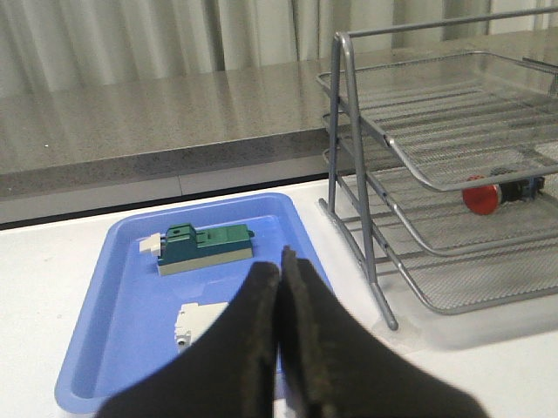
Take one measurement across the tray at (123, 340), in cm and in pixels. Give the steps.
Real size ~ 30.6 cm
Edges: (73, 334), (297, 214)
Size in the image = sqrt((297 - 73)**2 + (334 - 214)**2) = 254 px
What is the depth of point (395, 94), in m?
0.613
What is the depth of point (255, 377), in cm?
6.7
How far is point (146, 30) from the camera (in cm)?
111.9
